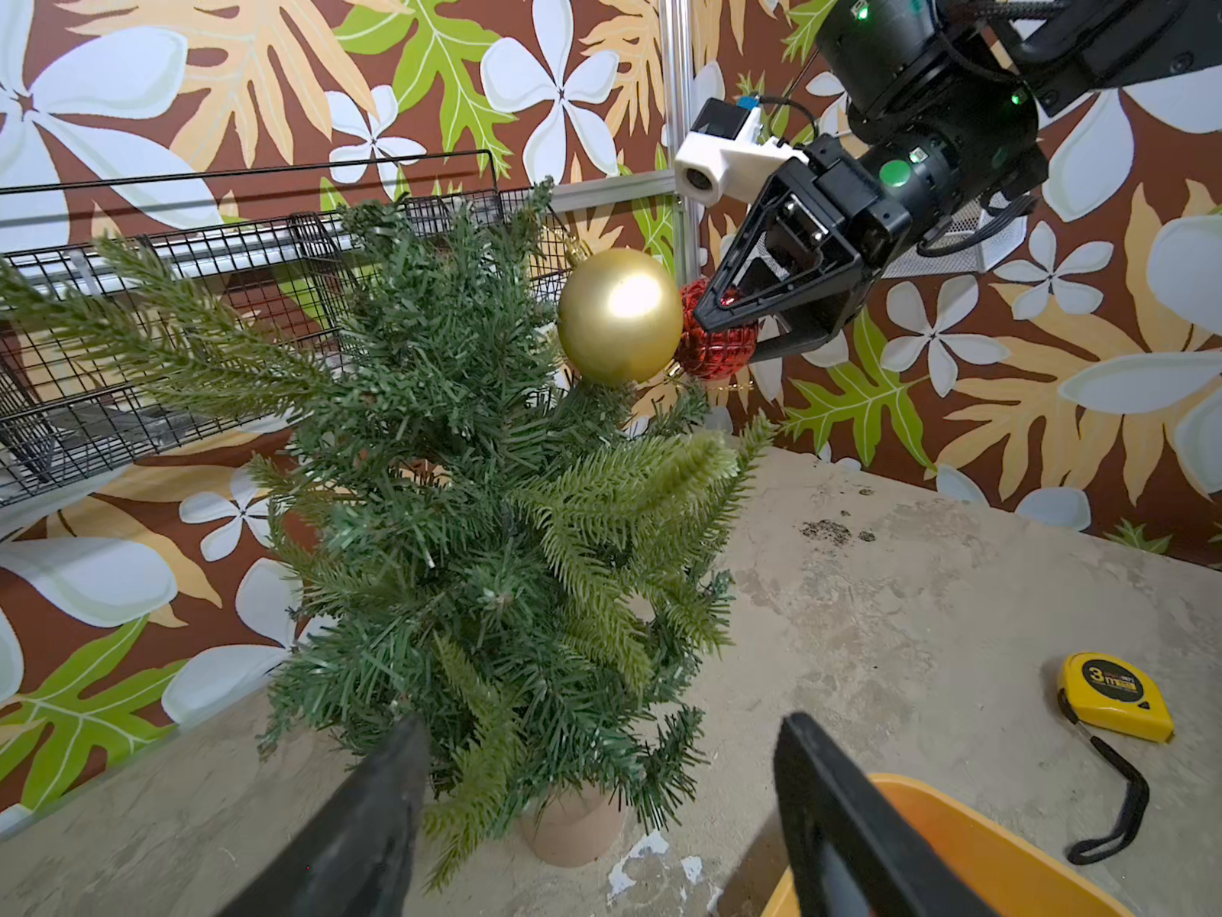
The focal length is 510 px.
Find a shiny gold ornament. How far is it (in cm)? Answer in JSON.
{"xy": [620, 313], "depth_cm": 21.4}
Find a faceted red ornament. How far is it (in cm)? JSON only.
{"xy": [717, 354], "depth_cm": 28.7}
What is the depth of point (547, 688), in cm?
22.9
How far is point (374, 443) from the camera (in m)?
0.229
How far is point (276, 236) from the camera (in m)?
0.461
